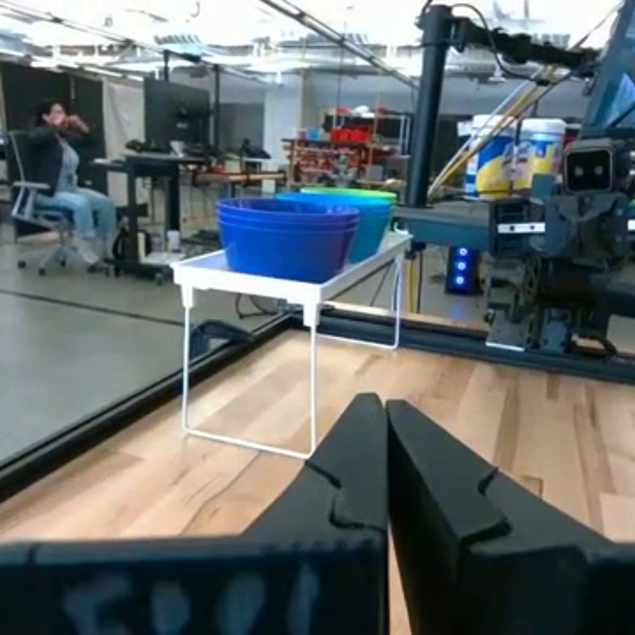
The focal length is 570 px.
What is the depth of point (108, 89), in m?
4.659
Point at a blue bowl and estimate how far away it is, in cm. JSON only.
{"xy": [291, 254], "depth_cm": 47.3}
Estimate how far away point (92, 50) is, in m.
4.837
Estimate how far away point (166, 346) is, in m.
2.758
